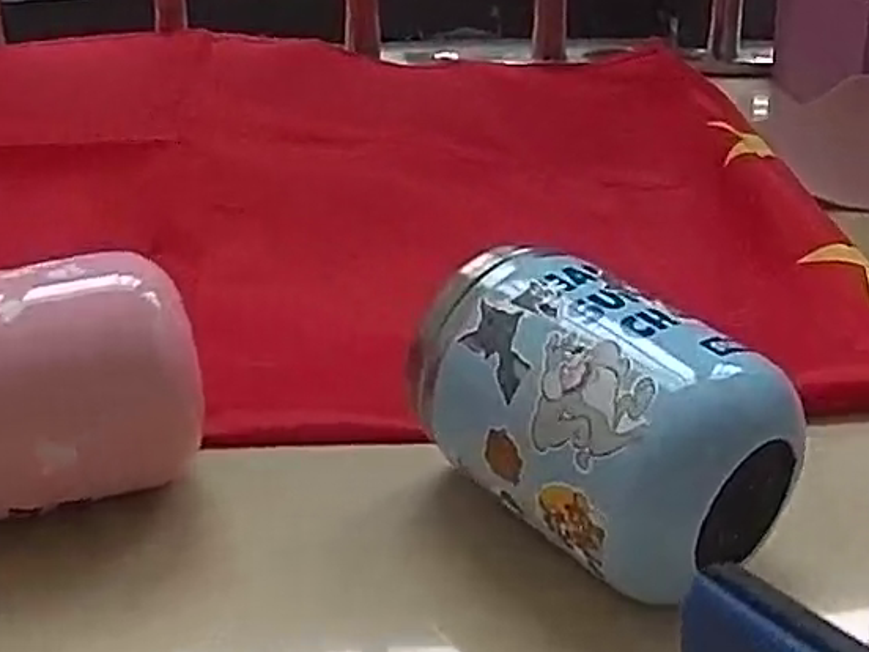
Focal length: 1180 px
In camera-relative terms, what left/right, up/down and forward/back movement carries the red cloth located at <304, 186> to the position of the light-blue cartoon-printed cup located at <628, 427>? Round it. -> Right by 4 inches, then down by 3 inches, then back by 10 inches.
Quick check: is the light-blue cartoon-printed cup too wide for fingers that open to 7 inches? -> No.
